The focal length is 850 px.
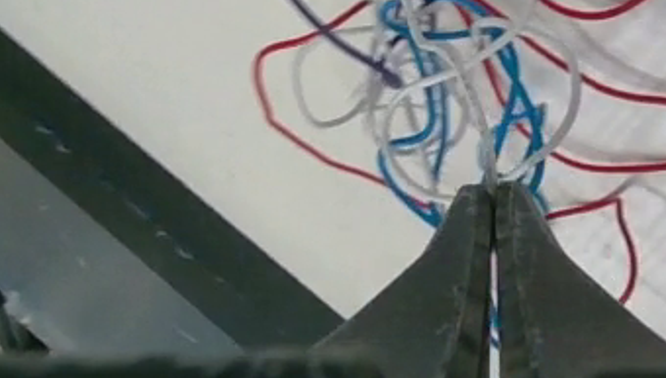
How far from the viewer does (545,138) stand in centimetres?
22.5

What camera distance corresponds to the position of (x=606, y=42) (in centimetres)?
19.3

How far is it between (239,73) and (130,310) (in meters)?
0.360

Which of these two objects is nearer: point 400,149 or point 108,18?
point 400,149

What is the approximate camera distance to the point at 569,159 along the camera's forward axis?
0.228 m

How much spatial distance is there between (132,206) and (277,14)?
238mm

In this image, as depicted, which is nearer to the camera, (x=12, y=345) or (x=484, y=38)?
(x=484, y=38)

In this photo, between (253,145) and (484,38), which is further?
(253,145)

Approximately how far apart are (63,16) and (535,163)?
0.241 m

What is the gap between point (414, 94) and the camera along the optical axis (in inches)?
9.69

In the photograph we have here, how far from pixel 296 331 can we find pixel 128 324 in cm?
24.9

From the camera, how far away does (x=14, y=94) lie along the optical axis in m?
0.497

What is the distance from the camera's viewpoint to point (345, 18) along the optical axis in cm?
25.5

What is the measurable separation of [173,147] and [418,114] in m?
0.177

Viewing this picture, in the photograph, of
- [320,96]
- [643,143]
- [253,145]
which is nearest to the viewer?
[643,143]

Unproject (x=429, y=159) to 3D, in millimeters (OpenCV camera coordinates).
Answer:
(31, -9, 267)

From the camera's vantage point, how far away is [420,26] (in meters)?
0.226

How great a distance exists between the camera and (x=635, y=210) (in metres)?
0.224

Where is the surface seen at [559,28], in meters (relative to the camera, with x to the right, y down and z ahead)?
(0.055, -0.039, 0.201)

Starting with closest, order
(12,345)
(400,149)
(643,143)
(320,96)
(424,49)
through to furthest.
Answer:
1. (643,143)
2. (424,49)
3. (400,149)
4. (320,96)
5. (12,345)

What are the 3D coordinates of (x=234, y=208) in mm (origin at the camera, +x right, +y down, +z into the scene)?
(-43, 8, 402)

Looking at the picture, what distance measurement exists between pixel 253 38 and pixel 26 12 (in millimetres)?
161

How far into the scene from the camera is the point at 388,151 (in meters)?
0.273
